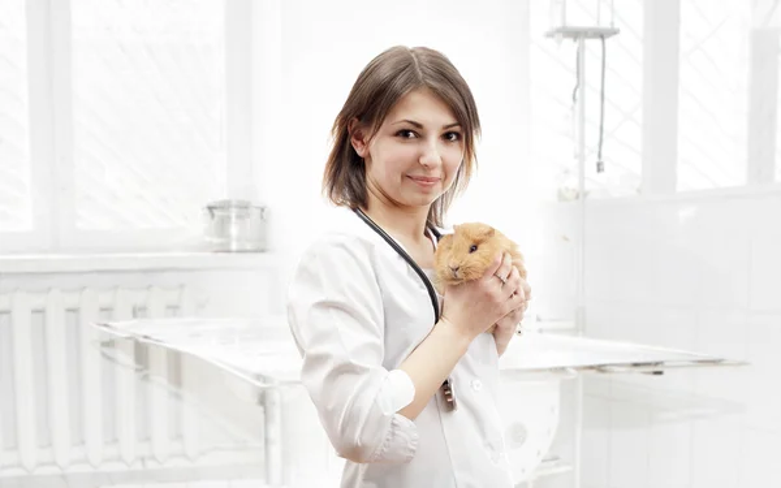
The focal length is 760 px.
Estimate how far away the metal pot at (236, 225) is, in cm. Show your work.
Endpoints: (205, 225), (267, 225)
True size ≈ 19.8 cm
Size in pixels = 267 − 205 = 62 px
Depth = focal length × true size ÷ size in pixels = 760 × 19.8 ÷ 62 = 242.7 cm
